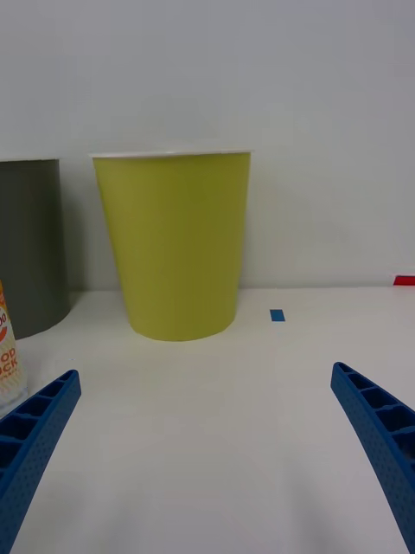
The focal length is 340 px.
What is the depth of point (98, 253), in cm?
59.0
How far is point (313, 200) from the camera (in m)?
0.546
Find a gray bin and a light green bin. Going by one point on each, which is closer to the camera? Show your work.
Gray bin: at (30, 245), depth: about 42.9 cm
Light green bin: at (176, 245), depth: about 38.7 cm
Depths: 38.7 < 42.9
Closer to the camera: light green bin
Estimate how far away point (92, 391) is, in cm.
35.0
